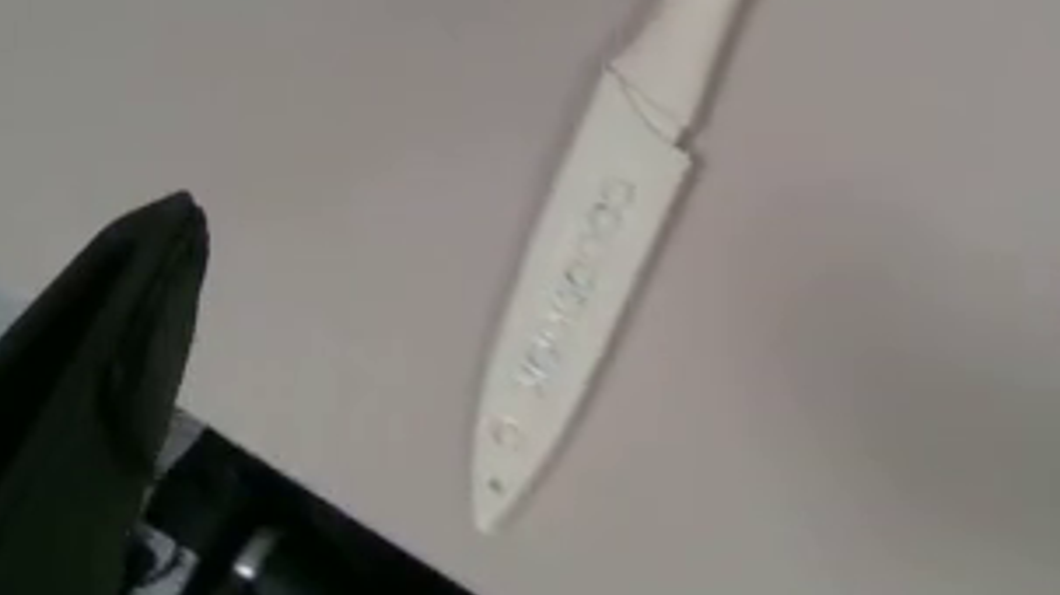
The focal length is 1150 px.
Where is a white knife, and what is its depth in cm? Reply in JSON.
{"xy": [624, 169], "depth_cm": 24.9}
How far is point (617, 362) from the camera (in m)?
0.26
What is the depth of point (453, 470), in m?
0.26
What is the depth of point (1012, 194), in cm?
24.0
